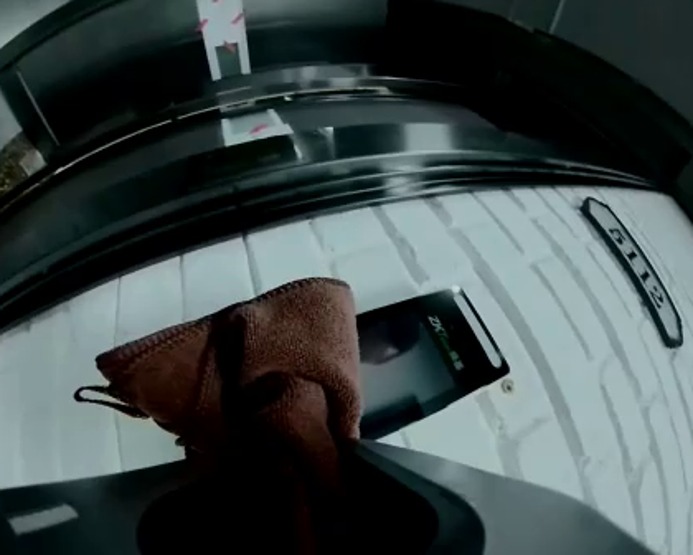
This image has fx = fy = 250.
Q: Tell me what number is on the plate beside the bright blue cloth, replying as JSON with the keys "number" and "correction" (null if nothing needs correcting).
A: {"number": "5112", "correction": "The cloth is reddish-brown, not bright blue."}
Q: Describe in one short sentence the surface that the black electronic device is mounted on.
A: The device is mounted on a white brick wall.
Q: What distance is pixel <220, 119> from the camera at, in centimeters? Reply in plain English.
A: Pixel <220, 119> appears at a camera distance of 81.4 cm.
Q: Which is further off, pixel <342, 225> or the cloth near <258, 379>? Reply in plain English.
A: In terms of distance to the camera, between pixel <342, 225> and the cloth near <258, 379> the larger belongs to pixel <342, 225>.
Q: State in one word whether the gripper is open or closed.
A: Closed
